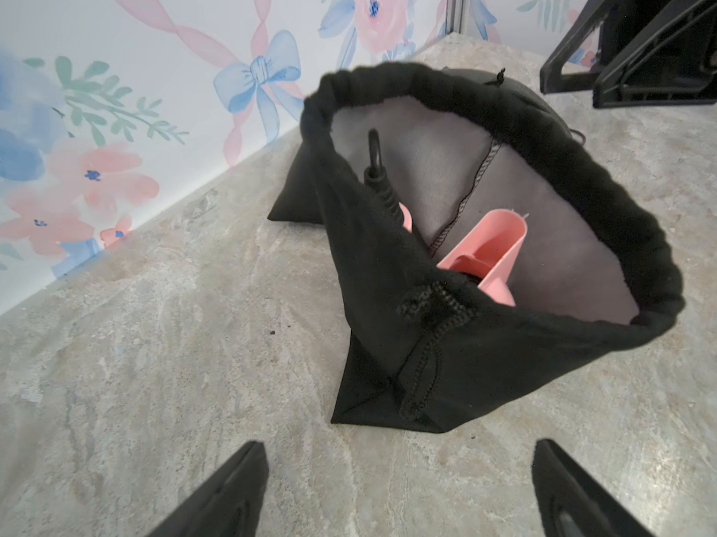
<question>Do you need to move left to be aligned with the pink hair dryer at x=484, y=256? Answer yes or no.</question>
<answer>No.</answer>
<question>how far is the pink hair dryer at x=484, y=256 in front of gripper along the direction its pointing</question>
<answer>93 millimetres.</answer>
